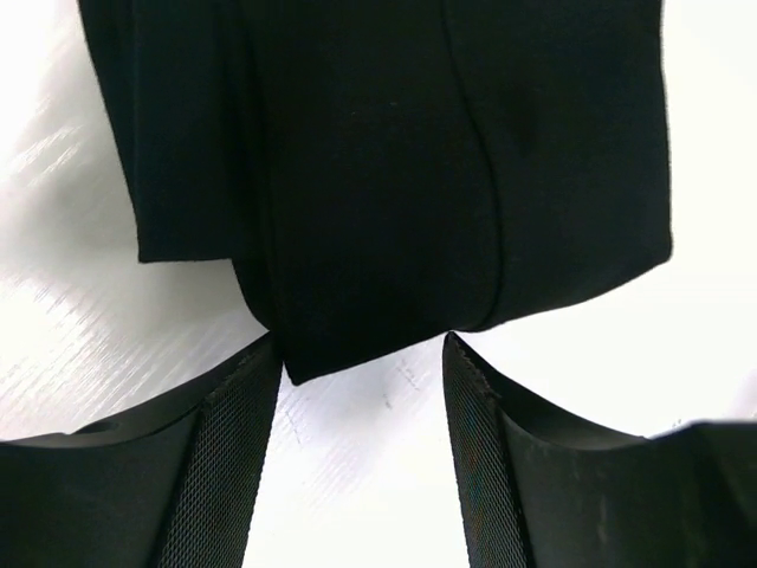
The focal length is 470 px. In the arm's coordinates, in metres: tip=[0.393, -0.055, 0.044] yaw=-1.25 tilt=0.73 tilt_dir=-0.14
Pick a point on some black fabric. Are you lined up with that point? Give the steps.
Black fabric: at (416, 170)
Going straight down, the gripper lands at: (359, 340)
Gap right in the image ≈ 0.014 m
Gap up in the image ≈ 0.053 m
Image right, in the arm's axes = (cos(yaw), sin(yaw)) = (cos(-1.25), sin(-1.25)) = (0.315, -0.949)
Image up, in the arm's axes = (-sin(yaw), cos(yaw)) = (0.949, 0.315)
Move = gap right · image right + gap up · image up = 0.014 · (0.315, -0.949) + 0.053 · (0.949, 0.315) = (0.055, 0.003) m
New position = tip + move = (0.393, -0.055) + (0.055, 0.003) = (0.448, -0.052) m
Distance to move = √(0.055² + 0.003²) = 0.055 m
Lined up (within 0.02 m)? 0.055 ≥ 0.02, so no
